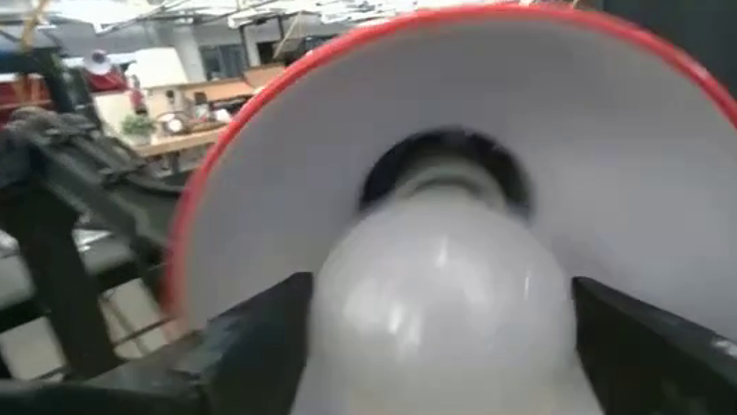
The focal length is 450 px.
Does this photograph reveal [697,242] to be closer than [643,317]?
No

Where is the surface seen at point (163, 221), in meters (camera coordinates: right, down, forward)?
(-0.138, 0.010, 0.313)

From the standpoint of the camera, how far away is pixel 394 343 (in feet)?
0.286

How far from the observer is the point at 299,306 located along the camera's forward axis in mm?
94

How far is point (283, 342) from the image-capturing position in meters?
0.085

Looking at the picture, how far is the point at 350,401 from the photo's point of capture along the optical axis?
95mm

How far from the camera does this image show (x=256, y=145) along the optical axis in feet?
0.329

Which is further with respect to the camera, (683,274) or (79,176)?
(79,176)

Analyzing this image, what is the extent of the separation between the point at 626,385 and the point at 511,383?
0.069ft

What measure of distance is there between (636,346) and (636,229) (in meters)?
0.052

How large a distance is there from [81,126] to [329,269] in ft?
1.192

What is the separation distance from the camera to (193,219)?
10.3 cm

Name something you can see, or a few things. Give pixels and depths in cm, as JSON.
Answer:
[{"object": "pale white lightbulb", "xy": [436, 312], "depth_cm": 8.8}, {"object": "white-lined shade", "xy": [630, 161], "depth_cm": 11.0}, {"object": "dark socket", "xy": [446, 175], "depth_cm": 12.4}]

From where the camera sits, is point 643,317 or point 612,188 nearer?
point 643,317

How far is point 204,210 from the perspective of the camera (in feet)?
0.339

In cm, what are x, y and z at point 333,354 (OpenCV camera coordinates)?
(-0.7, 3.1, 9.4)

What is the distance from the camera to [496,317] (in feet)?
0.286

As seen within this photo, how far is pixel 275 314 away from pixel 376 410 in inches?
1.18
